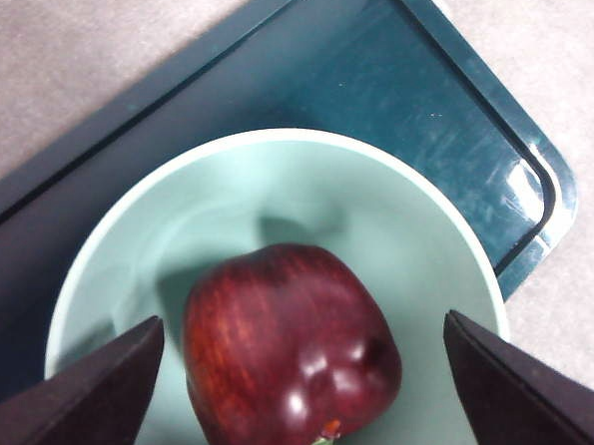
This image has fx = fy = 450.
(1) Estimate the real-world distance between the surface at 190,180 and the surface at 73,207. Reply in plain English.
Solution: distance from the surface at 190,180 to the surface at 73,207 is roughly 61 mm
(2) What's the distance from my viewpoint to the surface at 190,180? Reply in plain English.
Solution: Looking through the camera, the surface at 190,180 is about 133 mm away.
(3) What is the depth value of the surface at 73,207? Reply in plain English.
Solution: The surface at 73,207 appears at a camera distance of 168 mm.
(4) Tell me the distance from the viewpoint to the surface at 462,316. Reply in plain English.
Solution: The camera depth at the surface at 462,316 is 116 mm.
(5) What is the depth value of the surface at 29,226? Reply in plain English.
Solution: Measured from the camera, the surface at 29,226 is 164 mm away.
(6) Please determine how far apart the surface at 67,19 and the surface at 410,254 are. Reply in plain English.
Solution: From the surface at 67,19 to the surface at 410,254 it is 159 mm.
